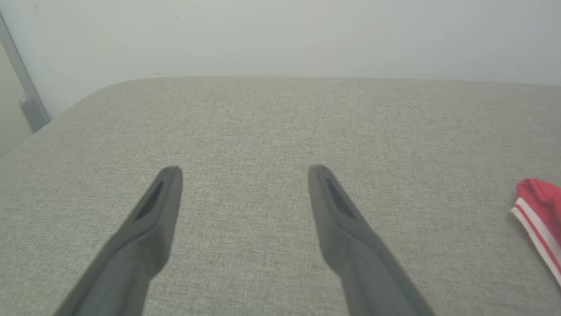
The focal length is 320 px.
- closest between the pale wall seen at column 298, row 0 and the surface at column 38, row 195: the surface at column 38, row 195
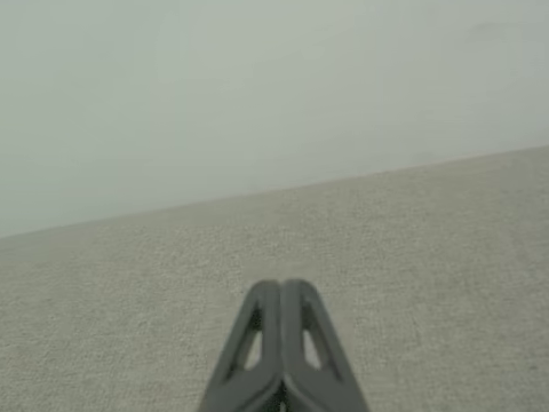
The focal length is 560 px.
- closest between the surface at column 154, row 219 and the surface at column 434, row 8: the surface at column 154, row 219
